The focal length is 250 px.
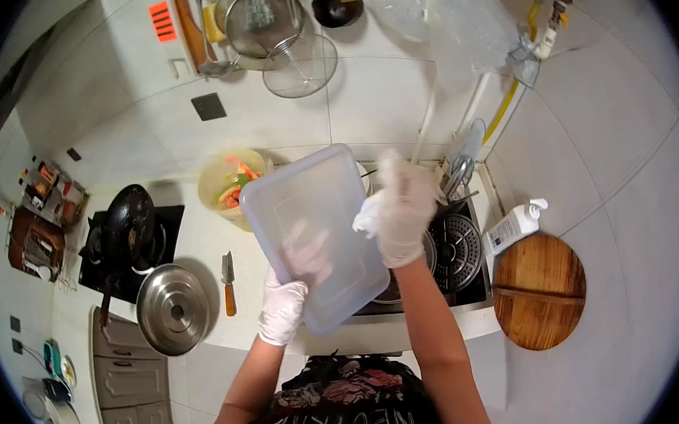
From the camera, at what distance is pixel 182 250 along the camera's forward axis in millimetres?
733

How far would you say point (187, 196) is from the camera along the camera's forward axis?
846 millimetres

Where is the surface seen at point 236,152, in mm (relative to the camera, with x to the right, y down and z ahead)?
(-300, -173, 656)

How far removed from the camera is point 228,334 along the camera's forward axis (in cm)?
60.5

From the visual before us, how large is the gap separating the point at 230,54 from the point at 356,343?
2.659 feet

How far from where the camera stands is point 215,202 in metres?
0.608

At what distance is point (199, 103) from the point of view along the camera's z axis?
54.7 cm

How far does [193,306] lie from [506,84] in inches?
44.45

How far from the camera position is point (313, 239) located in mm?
352

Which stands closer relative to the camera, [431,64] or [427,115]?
[431,64]

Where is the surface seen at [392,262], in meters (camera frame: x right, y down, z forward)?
(0.067, 0.064, 0.302)

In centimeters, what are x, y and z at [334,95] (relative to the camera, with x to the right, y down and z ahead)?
(-1.2, -30.5, 58.7)

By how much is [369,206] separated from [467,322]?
60.6 centimetres

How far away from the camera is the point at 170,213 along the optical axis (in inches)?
30.63

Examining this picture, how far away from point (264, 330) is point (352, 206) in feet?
0.731

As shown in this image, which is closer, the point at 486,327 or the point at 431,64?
the point at 431,64

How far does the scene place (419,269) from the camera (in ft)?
0.963

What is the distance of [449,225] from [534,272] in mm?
386

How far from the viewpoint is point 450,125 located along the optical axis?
2.145ft

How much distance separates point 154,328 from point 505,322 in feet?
3.645
